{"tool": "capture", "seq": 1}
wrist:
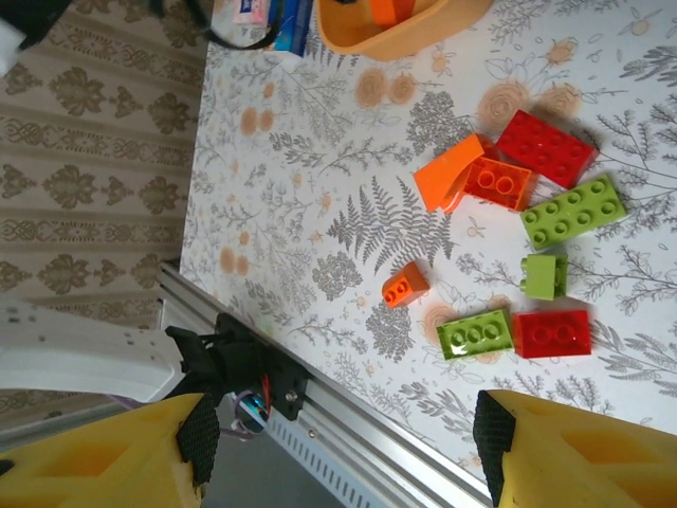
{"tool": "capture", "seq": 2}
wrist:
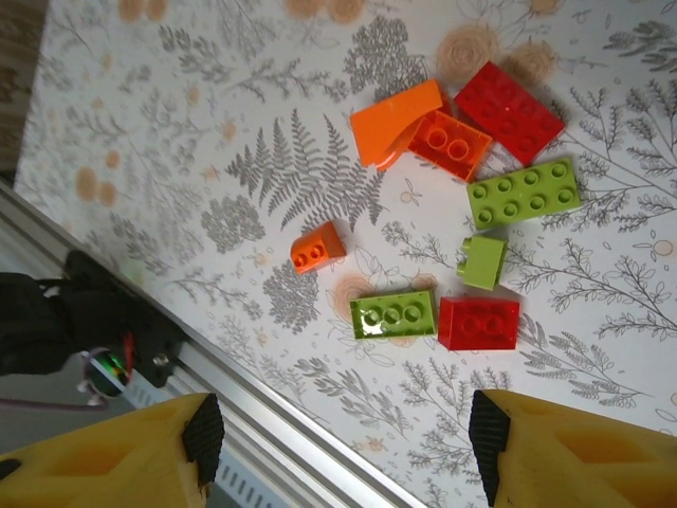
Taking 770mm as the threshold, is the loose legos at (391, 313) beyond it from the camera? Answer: no
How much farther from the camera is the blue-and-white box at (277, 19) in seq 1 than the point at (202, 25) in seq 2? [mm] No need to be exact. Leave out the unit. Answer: 99
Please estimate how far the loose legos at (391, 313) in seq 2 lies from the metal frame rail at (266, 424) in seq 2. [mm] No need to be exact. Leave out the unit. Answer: 170
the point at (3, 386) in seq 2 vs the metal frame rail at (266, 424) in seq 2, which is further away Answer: point at (3, 386) in seq 2
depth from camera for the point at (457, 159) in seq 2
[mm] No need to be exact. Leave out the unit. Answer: 267
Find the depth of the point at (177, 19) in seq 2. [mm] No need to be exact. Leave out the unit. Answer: 397
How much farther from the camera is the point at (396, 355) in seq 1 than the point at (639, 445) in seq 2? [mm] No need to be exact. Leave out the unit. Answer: 346
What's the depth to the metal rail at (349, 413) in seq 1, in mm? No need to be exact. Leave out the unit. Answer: 456
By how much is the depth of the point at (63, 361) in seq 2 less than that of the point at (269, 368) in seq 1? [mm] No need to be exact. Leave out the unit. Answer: 153
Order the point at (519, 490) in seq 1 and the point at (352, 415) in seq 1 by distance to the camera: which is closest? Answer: point at (519, 490) in seq 1
